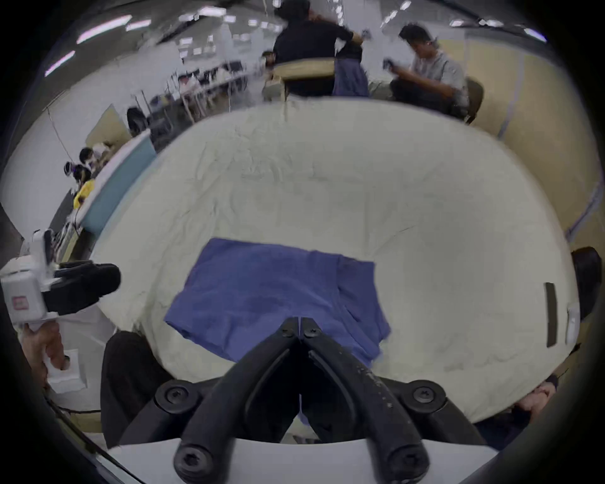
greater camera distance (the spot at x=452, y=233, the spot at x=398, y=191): The spot at x=398, y=191.
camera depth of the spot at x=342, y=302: 21.4 centimeters.
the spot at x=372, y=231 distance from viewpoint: 27.7 centimeters.
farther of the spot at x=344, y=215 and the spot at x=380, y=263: The spot at x=344, y=215.
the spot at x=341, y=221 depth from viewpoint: 29.7 centimeters.
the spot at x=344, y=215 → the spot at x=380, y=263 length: 10.4 centimeters.
